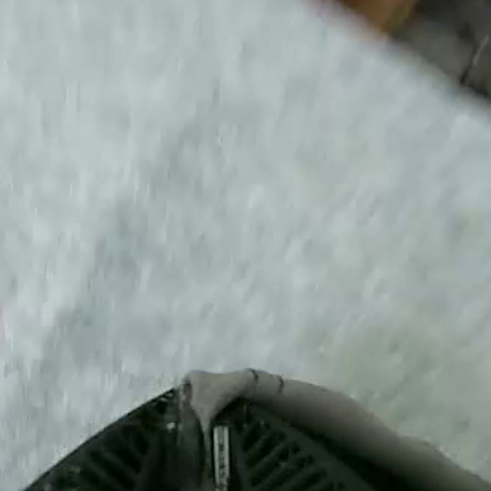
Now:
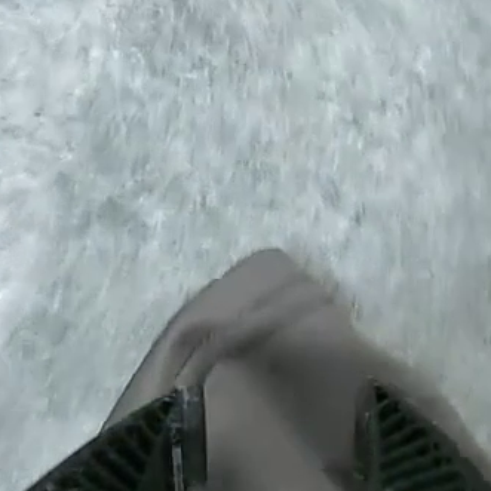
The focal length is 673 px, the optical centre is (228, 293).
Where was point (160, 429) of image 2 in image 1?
on the gripper
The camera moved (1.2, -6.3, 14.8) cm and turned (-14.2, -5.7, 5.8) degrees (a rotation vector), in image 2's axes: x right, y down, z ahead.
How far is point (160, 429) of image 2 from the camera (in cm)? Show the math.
Match in image 1: it moves with the camera, so can't triangulate
Depth ≈ 11.9 cm
